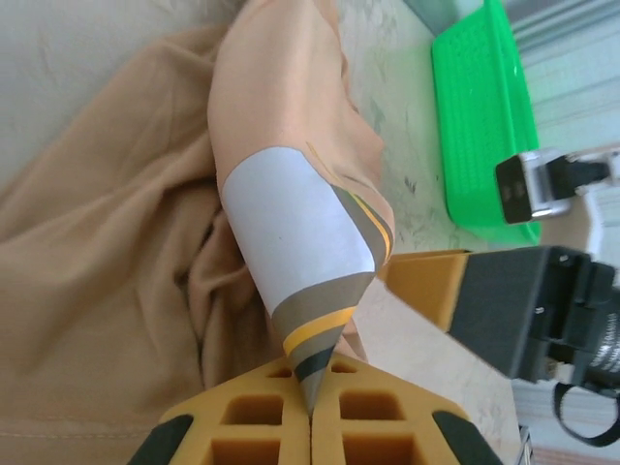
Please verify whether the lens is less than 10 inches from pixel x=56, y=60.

Yes.

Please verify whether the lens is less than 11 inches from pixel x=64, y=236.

Yes.

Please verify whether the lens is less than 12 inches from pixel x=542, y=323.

Yes.

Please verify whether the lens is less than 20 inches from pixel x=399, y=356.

Yes.

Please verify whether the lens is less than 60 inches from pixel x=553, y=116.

Yes.

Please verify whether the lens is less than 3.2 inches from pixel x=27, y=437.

No.

